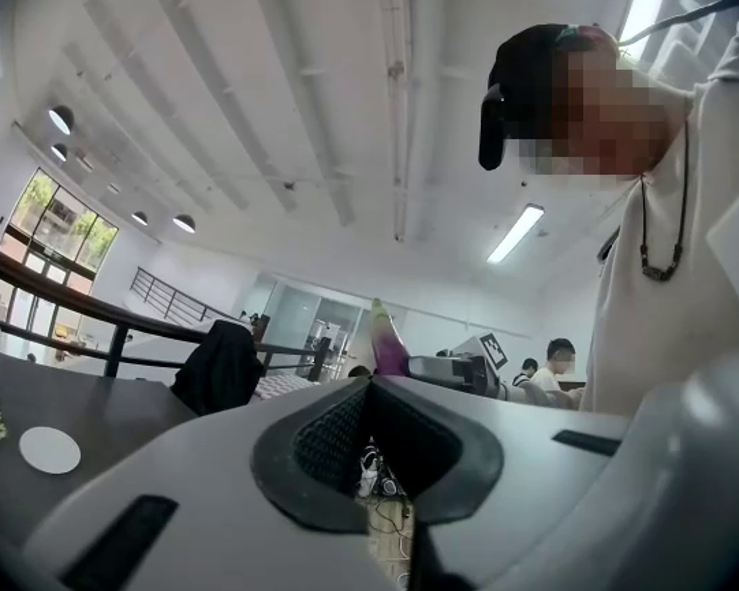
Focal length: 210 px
**Given the eggplant and pixel [260, 260], return the one farther from the camera.**
Pixel [260, 260]

**Pixel [370, 295] and pixel [306, 220]: which of them is farther from the lens?**
Pixel [306, 220]

**Depth-wise, how much farther is pixel [332, 180] than pixel [279, 408]?**
2.91 m

